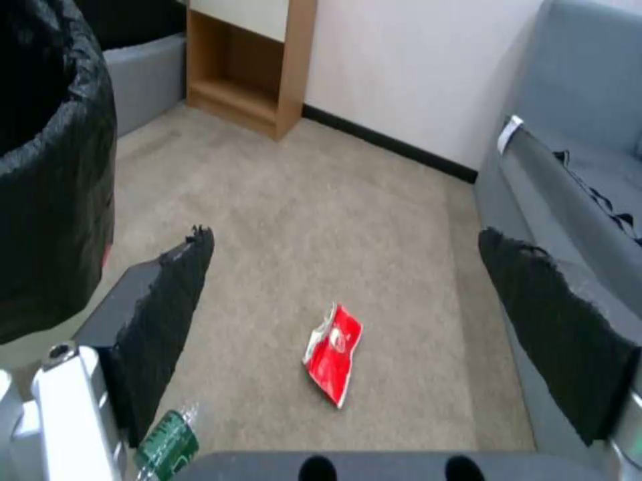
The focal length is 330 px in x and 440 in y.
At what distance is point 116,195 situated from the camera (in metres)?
0.807

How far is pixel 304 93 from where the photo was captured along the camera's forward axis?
148.2 centimetres

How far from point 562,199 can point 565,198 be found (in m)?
0.011

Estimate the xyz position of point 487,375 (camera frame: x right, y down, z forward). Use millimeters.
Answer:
(355, 216, 691)

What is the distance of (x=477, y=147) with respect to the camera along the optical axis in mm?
1399

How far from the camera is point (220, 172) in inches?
39.77

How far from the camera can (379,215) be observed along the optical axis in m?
1.058

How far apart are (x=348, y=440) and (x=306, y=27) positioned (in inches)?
46.47

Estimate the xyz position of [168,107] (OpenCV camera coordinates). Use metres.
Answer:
(-0.578, -0.376, 1.217)

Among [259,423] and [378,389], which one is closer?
[259,423]

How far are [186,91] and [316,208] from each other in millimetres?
702

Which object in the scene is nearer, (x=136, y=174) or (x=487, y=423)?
(x=487, y=423)

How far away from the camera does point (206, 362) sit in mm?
556

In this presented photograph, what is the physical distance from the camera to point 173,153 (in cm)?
101.8

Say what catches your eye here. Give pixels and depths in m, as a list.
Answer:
- red packet (332,351): 0.585 m

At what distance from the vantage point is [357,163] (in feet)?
4.275

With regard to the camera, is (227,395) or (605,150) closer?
(227,395)

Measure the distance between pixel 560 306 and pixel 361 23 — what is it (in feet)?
4.719
